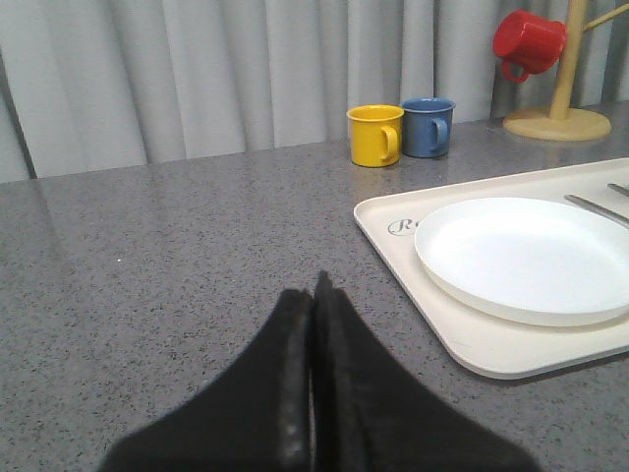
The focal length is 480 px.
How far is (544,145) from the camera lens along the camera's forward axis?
0.700 metres

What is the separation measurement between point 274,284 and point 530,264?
0.222 meters

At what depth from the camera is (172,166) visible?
2.356 feet

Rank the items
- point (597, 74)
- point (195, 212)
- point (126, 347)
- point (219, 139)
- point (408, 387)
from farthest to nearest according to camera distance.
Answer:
point (597, 74) → point (219, 139) → point (195, 212) → point (126, 347) → point (408, 387)

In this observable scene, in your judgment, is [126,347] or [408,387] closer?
[408,387]

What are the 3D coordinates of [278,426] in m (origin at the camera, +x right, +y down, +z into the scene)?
(-0.005, 0.027, 0.062)

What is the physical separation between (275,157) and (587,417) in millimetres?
536

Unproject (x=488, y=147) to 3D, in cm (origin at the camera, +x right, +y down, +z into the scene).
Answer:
(25.4, -9.7, 70.7)

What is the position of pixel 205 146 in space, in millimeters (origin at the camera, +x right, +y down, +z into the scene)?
(-167, -104, 735)

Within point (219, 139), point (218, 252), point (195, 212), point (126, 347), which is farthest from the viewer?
point (219, 139)

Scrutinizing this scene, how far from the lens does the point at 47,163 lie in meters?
0.698

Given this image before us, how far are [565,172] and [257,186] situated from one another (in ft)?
1.248

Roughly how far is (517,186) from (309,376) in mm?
538

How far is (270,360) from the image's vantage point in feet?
0.268

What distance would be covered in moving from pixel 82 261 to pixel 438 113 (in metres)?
0.466

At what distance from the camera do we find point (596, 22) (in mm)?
709

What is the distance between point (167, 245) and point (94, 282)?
0.080 metres

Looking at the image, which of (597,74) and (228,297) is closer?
(228,297)

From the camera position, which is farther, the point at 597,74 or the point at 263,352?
the point at 597,74

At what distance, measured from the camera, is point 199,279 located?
43.6 centimetres

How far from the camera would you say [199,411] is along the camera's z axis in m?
0.065

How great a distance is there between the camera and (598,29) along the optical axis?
31.41 inches

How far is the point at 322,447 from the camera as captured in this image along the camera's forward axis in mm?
85
